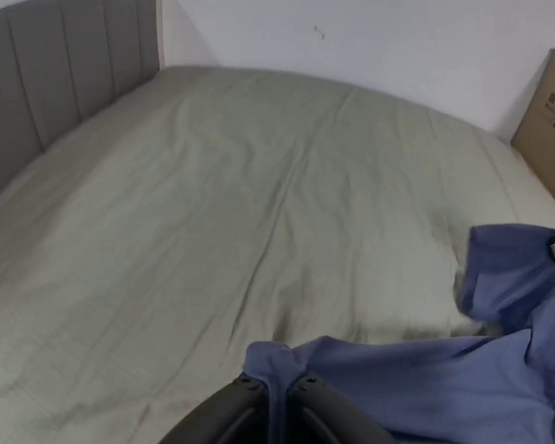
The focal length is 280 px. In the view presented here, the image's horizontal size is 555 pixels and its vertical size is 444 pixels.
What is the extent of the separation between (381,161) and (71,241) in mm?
553

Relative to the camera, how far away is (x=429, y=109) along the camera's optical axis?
883 millimetres

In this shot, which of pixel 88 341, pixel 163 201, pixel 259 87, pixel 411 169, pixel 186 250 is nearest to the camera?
pixel 88 341

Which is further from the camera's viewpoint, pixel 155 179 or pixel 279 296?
pixel 155 179

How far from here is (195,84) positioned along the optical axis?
75.6 cm

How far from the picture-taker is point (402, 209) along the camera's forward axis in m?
0.419

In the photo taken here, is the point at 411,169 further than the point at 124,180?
Yes

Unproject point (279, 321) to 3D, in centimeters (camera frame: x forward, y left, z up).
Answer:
(26.8, -0.2, -10.1)

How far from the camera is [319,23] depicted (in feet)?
2.624

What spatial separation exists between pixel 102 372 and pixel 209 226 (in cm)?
21.6

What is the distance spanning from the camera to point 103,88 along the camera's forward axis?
2.038 feet

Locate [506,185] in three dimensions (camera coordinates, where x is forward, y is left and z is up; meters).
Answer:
(0.573, -0.612, 0.114)

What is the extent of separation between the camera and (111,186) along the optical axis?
1.281 ft

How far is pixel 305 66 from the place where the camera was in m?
0.917

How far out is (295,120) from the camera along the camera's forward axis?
23.85 inches

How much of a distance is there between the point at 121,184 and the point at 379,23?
0.938m

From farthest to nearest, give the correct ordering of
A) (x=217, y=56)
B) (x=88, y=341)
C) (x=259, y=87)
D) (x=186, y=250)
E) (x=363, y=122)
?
(x=217, y=56) → (x=259, y=87) → (x=363, y=122) → (x=186, y=250) → (x=88, y=341)

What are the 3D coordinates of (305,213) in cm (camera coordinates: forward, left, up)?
(38.4, -3.9, 1.1)

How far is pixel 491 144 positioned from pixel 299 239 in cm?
92.2

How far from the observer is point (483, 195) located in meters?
0.507

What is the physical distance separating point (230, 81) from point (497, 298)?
0.856 meters

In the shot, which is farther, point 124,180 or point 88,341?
point 124,180

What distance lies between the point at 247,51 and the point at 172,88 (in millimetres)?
357
